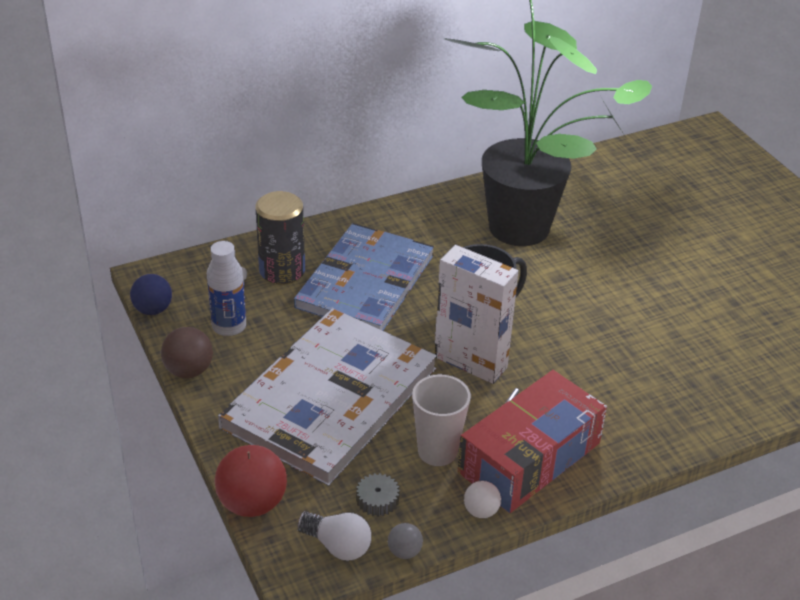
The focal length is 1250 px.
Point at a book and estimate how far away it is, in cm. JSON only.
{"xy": [328, 395], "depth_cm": 158.4}
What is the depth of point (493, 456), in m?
1.45
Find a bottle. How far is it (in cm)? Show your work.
Position in the image: (226, 290)
Opposite edges: (208, 289), (243, 286)
Span in pixels = sqrt((243 - 208)**2 + (289 - 286)**2) = 35 px
Real span ~ 4.7 cm
Depth = focal length * real span / span in pixels = 1250 * 4.7 / 35 = 167.9 cm
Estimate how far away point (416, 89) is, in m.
1.99
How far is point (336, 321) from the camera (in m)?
1.69
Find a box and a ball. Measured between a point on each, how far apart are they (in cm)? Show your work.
Box: pixel (532, 439), depth ~ 147.6 cm
Ball: pixel (482, 499), depth ~ 144.3 cm
Offset across the image ~ 9.0 cm
Depth offset = 147.6 - 144.3 = 3.3 cm
Straight-line distance = sqrt(offset across the image**2 + depth offset**2) = sqrt(9.0**2 + 3.3**2) = 9.6 cm
